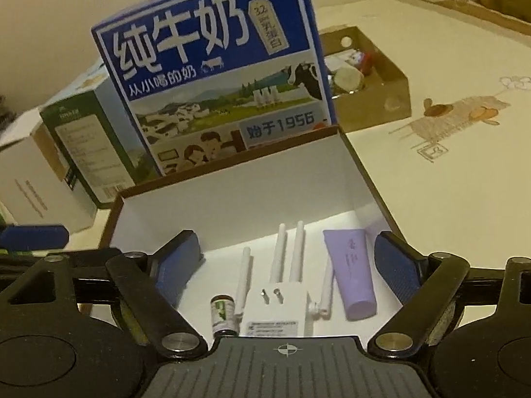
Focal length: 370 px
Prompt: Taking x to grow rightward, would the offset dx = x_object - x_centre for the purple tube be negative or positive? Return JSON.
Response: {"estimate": "positive"}

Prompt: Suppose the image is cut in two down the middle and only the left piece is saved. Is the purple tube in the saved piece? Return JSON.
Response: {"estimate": "no"}

